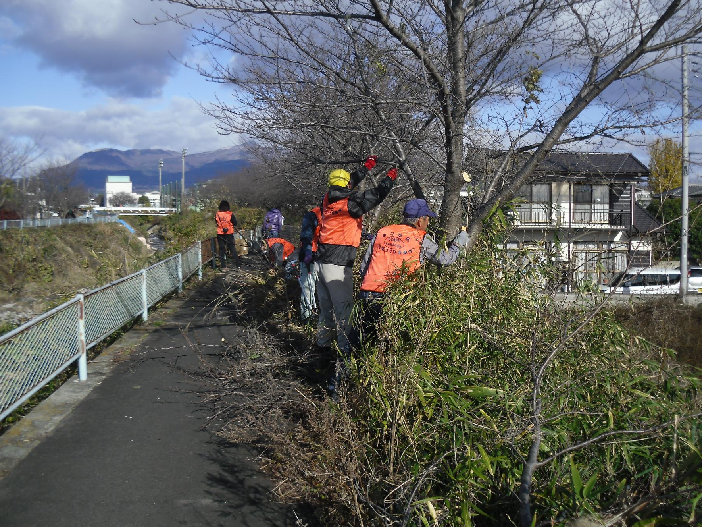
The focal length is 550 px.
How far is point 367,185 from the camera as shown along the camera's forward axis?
8.95 m

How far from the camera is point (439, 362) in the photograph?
3.64 metres

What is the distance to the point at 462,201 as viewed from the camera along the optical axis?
573 centimetres

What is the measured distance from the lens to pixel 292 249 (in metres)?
7.72

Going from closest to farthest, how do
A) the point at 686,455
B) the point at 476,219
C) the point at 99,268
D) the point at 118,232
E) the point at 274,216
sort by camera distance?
the point at 686,455 → the point at 476,219 → the point at 274,216 → the point at 99,268 → the point at 118,232

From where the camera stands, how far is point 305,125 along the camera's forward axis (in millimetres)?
4701

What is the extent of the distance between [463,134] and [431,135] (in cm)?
163

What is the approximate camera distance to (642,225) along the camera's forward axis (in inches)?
381

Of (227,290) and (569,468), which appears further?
(227,290)

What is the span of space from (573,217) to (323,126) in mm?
4398

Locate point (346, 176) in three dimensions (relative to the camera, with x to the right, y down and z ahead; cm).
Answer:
(-5, -90, 572)

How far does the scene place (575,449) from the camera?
2745mm

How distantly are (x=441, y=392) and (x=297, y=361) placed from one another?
7.87 ft

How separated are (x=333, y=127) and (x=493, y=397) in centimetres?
265

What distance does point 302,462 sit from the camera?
3.54 meters

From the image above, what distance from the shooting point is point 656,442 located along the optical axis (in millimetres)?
2825

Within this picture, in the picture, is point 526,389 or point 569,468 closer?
point 569,468

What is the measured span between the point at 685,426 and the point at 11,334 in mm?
4633

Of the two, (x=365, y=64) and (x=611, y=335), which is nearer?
(x=611, y=335)

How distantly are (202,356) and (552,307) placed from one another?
3793 mm

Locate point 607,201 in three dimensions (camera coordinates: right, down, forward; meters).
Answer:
(7.36, -1.79, 15.62)

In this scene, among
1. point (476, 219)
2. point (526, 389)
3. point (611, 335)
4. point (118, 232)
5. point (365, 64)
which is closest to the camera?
point (526, 389)

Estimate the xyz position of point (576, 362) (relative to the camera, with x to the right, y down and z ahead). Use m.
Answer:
(1.44, 0.63, 3.51)
